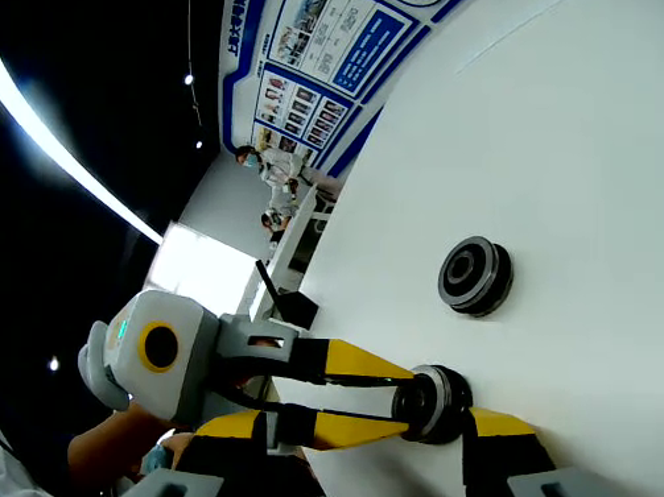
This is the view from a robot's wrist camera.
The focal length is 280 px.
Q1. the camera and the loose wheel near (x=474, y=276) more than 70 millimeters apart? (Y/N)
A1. Y

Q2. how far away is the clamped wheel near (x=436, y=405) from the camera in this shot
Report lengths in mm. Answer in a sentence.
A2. The clamped wheel near (x=436, y=405) appears at a camera distance of 106 millimeters.

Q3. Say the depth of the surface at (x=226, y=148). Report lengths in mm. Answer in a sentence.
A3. The surface at (x=226, y=148) is at a depth of 4204 millimeters.

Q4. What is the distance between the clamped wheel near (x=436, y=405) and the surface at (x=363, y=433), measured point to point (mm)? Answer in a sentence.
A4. The clamped wheel near (x=436, y=405) and the surface at (x=363, y=433) sit about 37 millimeters from each other.

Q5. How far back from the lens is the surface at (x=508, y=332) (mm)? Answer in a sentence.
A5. The distance from the camera to the surface at (x=508, y=332) is 109 millimeters.

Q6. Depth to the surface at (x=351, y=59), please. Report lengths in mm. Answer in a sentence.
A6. The range from the camera to the surface at (x=351, y=59) is 2099 millimeters.

